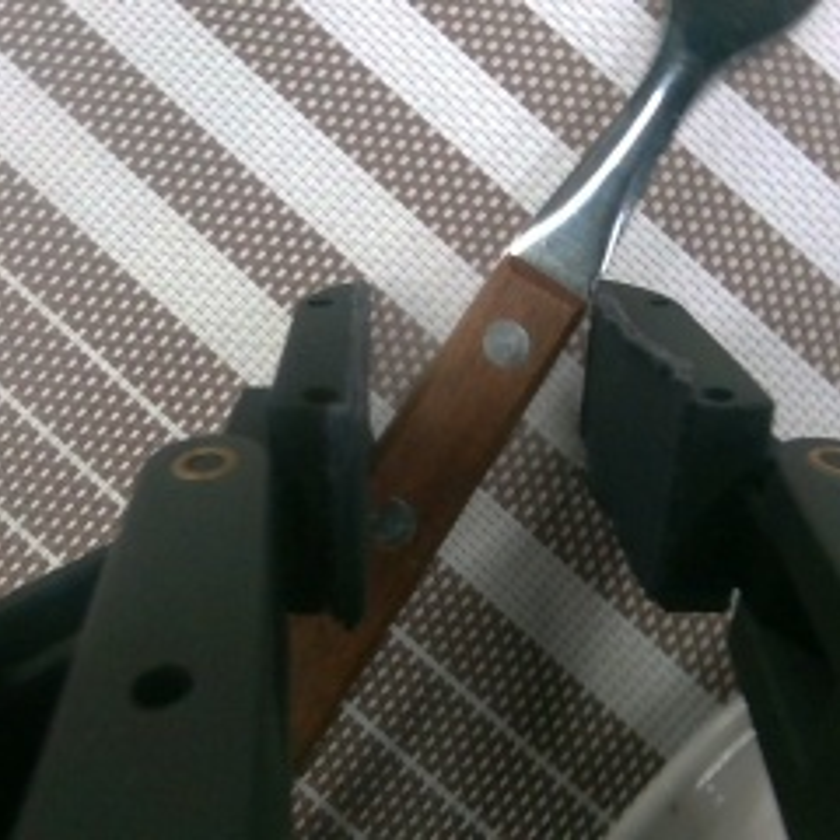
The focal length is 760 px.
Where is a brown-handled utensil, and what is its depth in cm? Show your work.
Position in the image: (449, 432)
Opposite edges: (459, 319), (544, 376)
Size in pixels = √((544 − 459)² + (376 − 319)²) = 102 px
True size ≈ 1.3 cm
Depth = focal length × true size / size in pixels = 760 × 1.3 / 102 = 9.7 cm
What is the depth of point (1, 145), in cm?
10.9
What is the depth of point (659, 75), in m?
0.110
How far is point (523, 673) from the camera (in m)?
0.107
